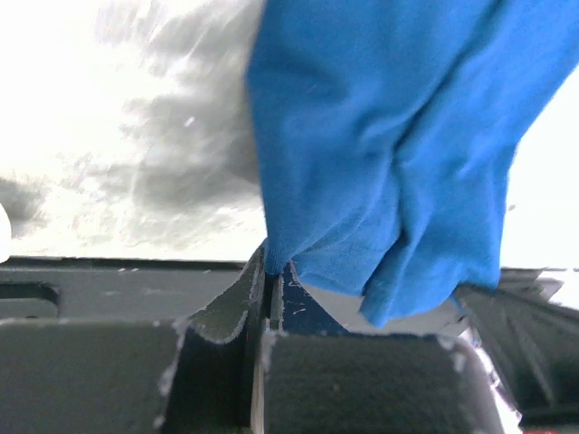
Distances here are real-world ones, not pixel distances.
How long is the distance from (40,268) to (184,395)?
0.166 m

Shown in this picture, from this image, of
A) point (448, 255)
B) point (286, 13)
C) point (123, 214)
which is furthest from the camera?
point (448, 255)

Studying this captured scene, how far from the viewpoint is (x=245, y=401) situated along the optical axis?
64 mm

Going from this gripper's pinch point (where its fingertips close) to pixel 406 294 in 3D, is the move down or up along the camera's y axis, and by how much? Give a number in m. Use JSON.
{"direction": "down", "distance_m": 0.027}

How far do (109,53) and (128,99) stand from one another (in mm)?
17

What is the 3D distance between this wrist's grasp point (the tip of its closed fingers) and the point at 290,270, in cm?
2.8

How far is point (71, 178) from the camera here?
146mm

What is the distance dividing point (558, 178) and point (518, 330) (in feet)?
0.603

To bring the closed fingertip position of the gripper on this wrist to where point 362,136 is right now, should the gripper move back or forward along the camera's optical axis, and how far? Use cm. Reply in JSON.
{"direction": "forward", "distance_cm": 4.1}

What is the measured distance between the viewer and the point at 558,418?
18.9 cm

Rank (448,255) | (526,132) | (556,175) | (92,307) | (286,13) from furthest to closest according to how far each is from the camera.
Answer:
(556,175)
(526,132)
(448,255)
(92,307)
(286,13)

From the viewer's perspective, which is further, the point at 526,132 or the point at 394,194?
the point at 526,132

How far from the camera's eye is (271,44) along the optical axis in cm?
14.5

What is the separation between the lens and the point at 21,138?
0.426 ft

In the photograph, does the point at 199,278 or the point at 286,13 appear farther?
the point at 199,278

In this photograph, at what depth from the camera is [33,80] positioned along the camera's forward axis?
4.73 inches

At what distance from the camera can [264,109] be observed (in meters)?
0.157

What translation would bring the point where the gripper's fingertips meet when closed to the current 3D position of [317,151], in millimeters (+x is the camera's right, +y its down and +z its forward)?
(21, -52, 32)

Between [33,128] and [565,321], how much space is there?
269mm

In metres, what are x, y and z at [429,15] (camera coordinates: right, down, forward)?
(0.066, -0.095, 0.163)

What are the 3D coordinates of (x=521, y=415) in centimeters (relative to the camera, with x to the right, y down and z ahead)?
(13.7, 11.5, 20.5)

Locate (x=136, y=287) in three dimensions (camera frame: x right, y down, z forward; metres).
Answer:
(-0.084, 0.038, 0.195)

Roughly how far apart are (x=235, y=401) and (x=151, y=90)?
4.74 inches

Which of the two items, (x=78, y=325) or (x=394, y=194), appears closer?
(x=78, y=325)

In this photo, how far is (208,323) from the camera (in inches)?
3.01

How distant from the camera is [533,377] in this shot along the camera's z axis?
20.7 centimetres

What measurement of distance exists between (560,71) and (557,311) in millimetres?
144
